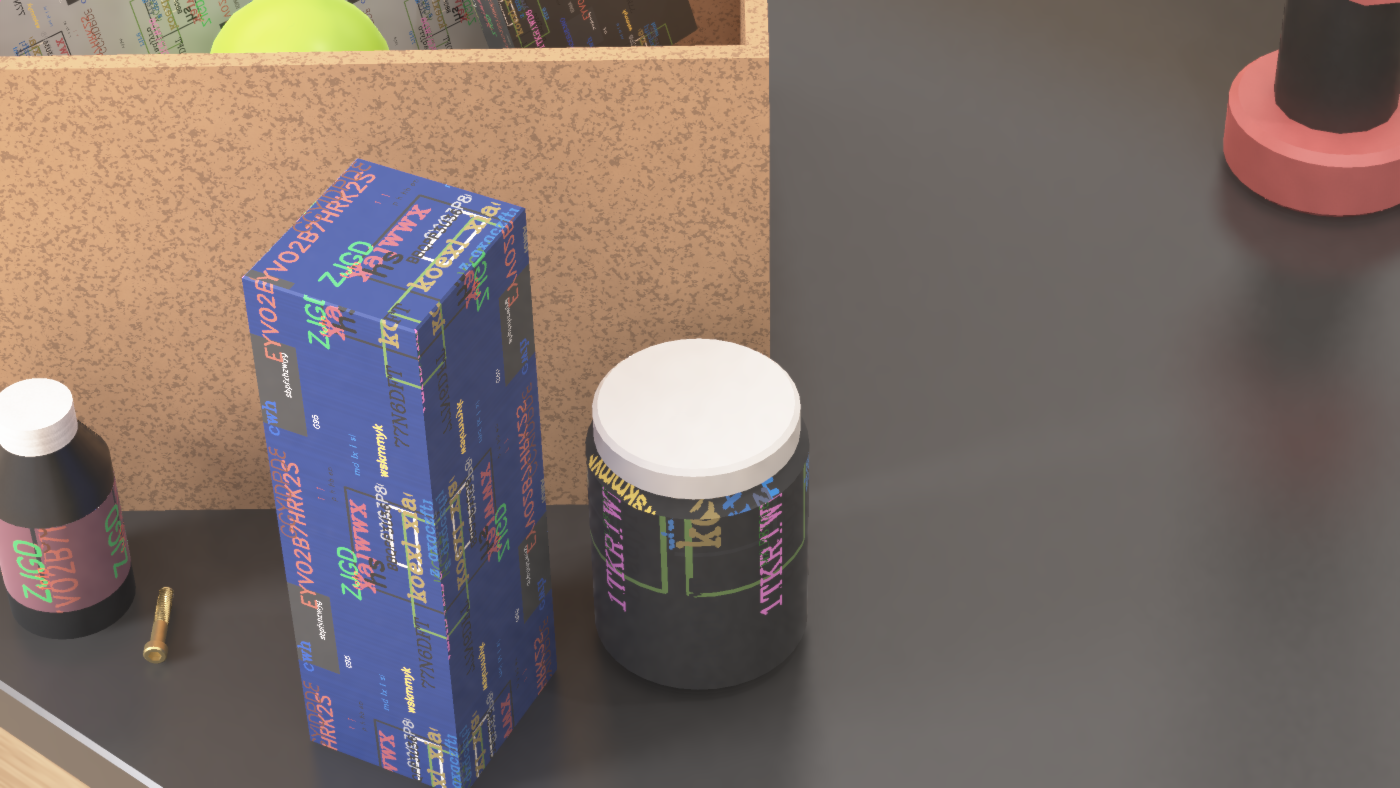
If I'm looking through this camera, how far away is the bolt @ <160, 628>? Say it as you would aloud.

one hundred nineteen centimetres

Estimate depth: the jar @ <698, 513>. Say it as you would aloud.

one hundred ten centimetres

How far from the camera would you say the bottle @ <59, 517> is? Say it as you would aloud.

one hundred fifteen centimetres

depth of pixel <505, 382>
Say it as you would aloud.

one hundred six centimetres

From the camera's viewpoint, is the box @ <407, 468> closer in than pixel <851, 630>?

yes

Depth of pixel <570, 496> from the viewer? Say it as you would aloud.

one hundred twenty-four centimetres

Does the gap between the lens and pixel <295, 254> exceed 50 centimetres?

yes

What distance is there between the jar @ <698, 513> and the bolt @ <160, 628>? Say it as you would aloud.

twenty-three centimetres

